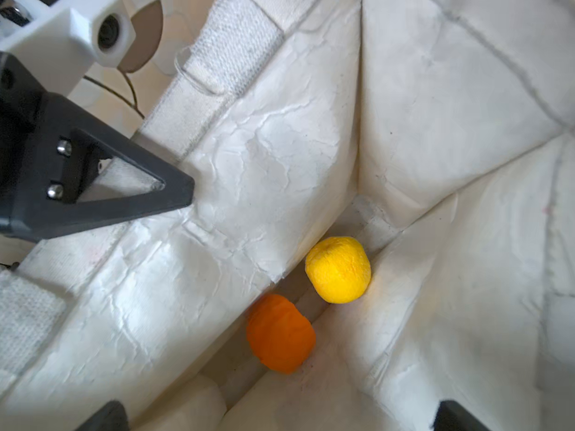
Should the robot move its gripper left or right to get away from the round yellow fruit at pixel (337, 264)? Left.
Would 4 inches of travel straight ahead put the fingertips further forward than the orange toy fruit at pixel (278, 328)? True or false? False.
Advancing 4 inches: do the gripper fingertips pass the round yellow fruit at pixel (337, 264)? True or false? False.
